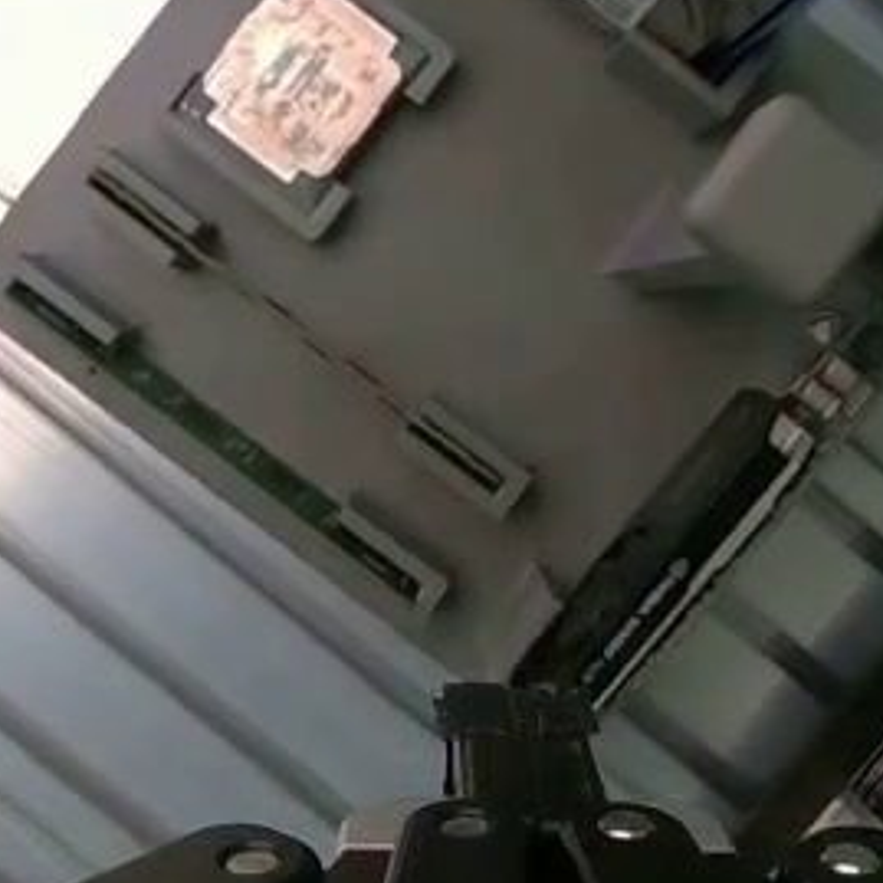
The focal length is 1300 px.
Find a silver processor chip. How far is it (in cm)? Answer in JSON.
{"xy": [303, 77], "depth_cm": 34.6}
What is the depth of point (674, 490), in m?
0.319
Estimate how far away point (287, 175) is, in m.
0.348
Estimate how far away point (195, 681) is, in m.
0.375
